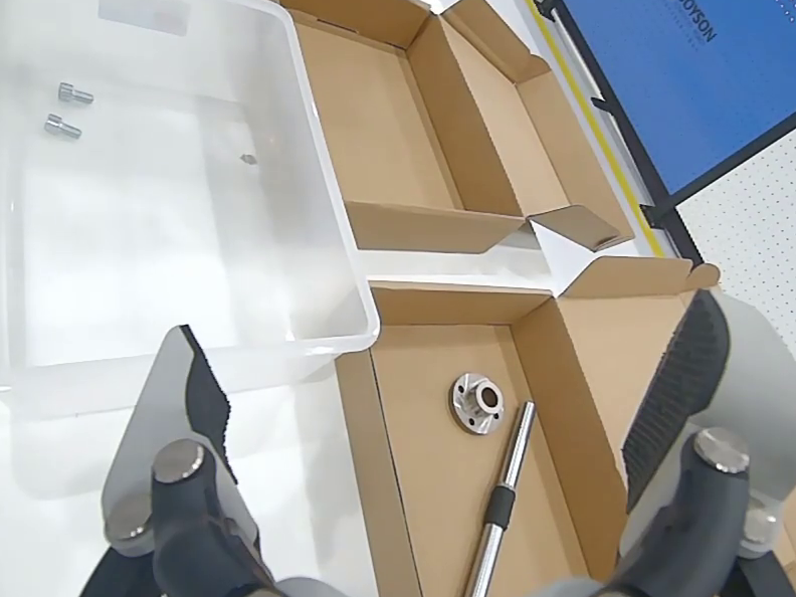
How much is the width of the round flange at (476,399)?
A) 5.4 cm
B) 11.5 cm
A)

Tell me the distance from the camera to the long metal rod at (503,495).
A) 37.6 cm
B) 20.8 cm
A)

